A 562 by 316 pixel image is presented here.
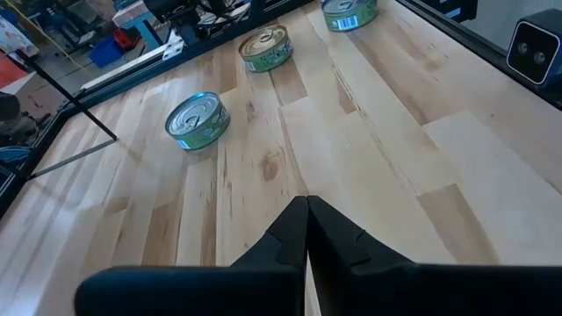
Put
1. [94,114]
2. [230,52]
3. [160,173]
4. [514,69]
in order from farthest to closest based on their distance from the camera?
[94,114], [230,52], [160,173], [514,69]

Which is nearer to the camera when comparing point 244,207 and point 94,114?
point 244,207

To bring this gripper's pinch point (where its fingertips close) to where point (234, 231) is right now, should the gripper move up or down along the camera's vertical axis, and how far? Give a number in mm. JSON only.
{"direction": "down", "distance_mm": 49}

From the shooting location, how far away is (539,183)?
7.79 inches

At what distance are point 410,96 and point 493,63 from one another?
3.33 inches

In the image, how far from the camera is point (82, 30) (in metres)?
4.00

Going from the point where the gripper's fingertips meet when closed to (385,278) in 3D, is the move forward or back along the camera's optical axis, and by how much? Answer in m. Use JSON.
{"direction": "back", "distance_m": 0.067}

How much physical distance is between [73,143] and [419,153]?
0.62 meters

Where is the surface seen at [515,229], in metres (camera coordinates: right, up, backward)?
(0.154, -0.046, -0.186)

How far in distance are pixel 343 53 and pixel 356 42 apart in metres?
0.03

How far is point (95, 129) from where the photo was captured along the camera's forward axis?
56.2cm

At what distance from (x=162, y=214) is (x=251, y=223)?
0.12 m

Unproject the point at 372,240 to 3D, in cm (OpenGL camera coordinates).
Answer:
(2.2, -2.0, -6.9)

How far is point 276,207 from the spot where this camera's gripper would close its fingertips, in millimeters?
165

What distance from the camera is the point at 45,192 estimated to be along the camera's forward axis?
1.533 ft

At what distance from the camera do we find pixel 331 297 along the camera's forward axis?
0.235 ft

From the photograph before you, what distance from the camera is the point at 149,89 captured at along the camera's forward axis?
0.59m

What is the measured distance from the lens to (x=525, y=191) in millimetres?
198

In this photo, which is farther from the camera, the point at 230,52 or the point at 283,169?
the point at 230,52

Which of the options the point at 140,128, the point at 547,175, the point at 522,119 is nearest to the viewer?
the point at 547,175

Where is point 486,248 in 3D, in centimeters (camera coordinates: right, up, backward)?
(13.4, -5.8, -18.5)

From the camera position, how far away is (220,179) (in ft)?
1.07

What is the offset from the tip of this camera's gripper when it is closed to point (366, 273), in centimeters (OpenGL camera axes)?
(0.5, -0.2, 5.8)

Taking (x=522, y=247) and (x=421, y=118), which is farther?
(x=421, y=118)

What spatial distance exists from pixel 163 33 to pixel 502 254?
180.8cm

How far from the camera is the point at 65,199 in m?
0.43

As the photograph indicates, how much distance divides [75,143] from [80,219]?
244 millimetres
